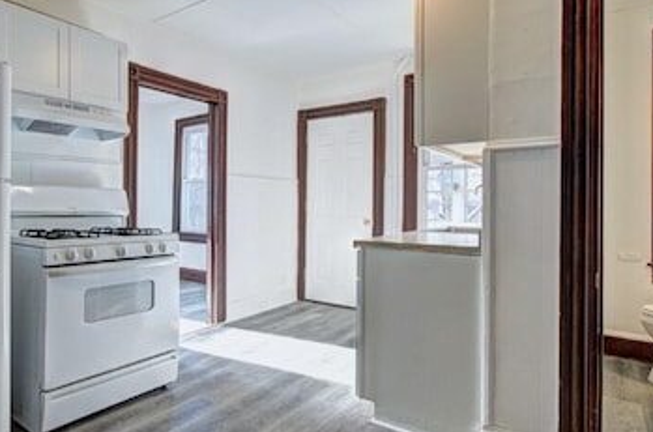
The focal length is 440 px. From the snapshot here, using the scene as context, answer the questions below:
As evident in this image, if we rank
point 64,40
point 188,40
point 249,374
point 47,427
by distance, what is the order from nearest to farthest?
point 47,427 < point 64,40 < point 249,374 < point 188,40

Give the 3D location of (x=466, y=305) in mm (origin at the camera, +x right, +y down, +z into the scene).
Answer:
(605, 392, 2050)

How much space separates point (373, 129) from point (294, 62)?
1038 millimetres

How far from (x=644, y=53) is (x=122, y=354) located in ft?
12.9

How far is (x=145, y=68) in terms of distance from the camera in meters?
3.28

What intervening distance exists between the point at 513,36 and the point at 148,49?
2.65 meters

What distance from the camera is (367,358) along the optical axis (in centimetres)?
235

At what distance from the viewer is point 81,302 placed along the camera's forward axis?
6.98 feet

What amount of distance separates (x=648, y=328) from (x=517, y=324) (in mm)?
1520

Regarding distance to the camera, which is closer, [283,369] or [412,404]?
[412,404]

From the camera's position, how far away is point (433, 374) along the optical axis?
2155mm

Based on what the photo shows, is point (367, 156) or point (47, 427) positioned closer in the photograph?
point (47, 427)

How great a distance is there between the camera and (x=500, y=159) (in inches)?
74.8

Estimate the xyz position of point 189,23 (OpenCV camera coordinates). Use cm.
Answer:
(-108, -150, 332)

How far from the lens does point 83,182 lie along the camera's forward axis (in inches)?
111

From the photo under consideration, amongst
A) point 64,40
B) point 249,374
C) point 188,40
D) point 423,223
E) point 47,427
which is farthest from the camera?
point 423,223

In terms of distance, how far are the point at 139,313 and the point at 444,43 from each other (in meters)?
2.09

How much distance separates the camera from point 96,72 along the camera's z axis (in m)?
2.62

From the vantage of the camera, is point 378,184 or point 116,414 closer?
point 116,414

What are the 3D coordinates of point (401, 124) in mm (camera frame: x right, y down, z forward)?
(700, -902, 4383)

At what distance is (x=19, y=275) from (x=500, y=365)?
7.48 ft

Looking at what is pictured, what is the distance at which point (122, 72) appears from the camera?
9.07ft

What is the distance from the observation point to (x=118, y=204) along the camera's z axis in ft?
9.77
